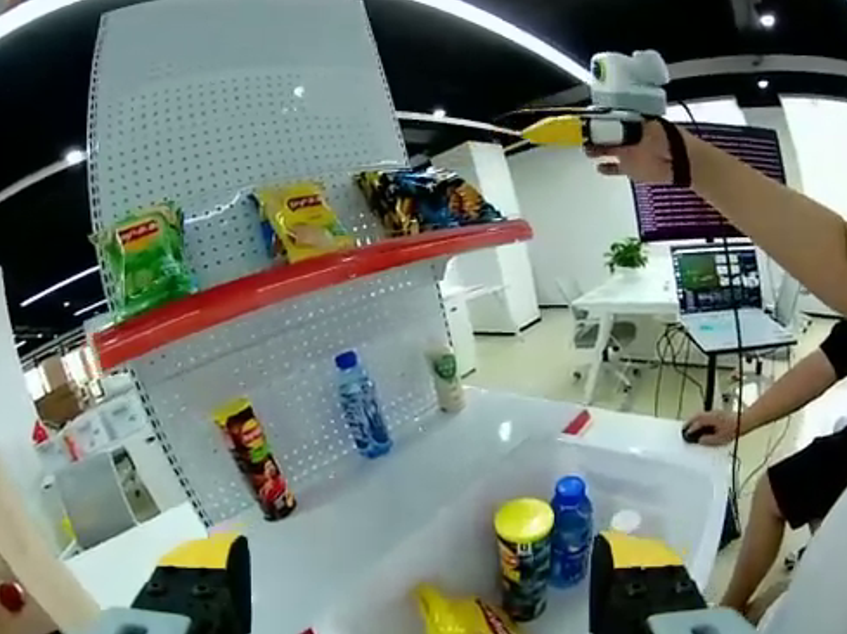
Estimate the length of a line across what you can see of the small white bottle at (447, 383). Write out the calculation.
Physical size ≈ 15.2 cm
Edges: (437, 345), (454, 410)
Size in pixels = √((454 − 437)² + (410 − 345)²) = 67 px
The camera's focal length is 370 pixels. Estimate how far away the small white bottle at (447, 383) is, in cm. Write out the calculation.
Distance = focal length × physical size ÷ size in pixels = 370 × 15.2 ÷ 67 = 83.9 cm
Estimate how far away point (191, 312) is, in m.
0.306
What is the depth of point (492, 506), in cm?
44.9
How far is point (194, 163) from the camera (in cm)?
50.9
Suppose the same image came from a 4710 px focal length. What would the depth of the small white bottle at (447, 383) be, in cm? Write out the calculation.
Distance = focal length × physical size ÷ size in pixels = 4710 × 15.2 ÷ 67 = 1068.5 cm
